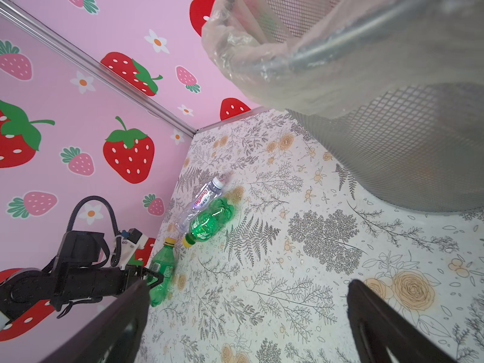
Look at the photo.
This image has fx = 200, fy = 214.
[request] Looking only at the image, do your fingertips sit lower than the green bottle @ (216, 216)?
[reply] yes
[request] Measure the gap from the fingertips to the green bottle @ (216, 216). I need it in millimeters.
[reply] approx 387 millimeters
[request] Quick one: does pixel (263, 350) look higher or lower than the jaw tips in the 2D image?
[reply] lower
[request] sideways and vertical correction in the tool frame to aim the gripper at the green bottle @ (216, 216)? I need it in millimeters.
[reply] left: 70 millimeters; down: 201 millimeters
